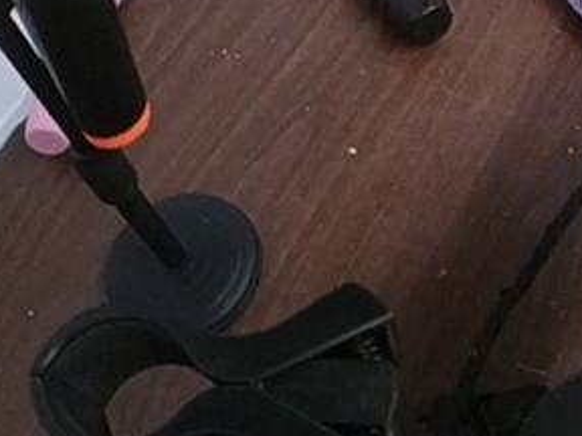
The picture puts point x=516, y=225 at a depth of 17 inches.
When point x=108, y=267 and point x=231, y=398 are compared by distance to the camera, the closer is point x=231, y=398.
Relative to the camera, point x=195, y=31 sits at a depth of 23 inches.
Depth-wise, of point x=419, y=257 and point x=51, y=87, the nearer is point x=51, y=87.
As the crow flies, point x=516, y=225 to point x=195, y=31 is 13 inches.
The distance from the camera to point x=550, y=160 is 17 inches.
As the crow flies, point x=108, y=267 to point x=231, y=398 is 13 inches.
